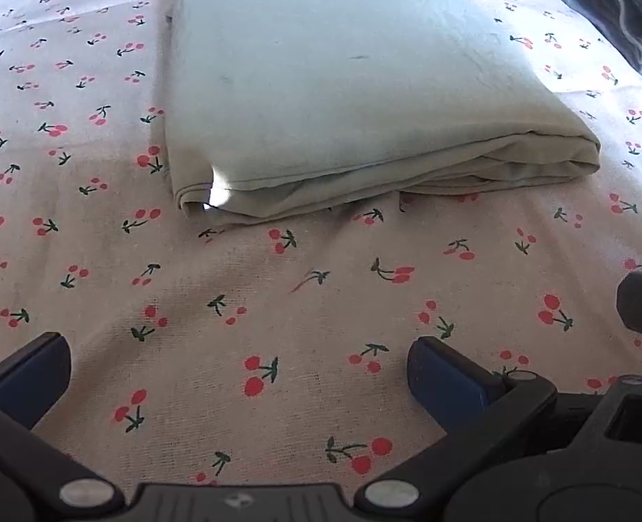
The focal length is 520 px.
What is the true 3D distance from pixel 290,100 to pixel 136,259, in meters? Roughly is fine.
Approximately 0.10 meters.

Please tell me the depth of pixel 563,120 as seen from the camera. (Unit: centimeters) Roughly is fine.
The depth is 21 centimeters.

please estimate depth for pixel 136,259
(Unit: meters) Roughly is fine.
Estimated at 0.21 meters.

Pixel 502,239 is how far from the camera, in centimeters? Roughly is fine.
Somewhere near 20 centimeters.

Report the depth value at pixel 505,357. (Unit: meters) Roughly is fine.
It's about 0.17 meters away.

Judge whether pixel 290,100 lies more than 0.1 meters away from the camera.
Yes.

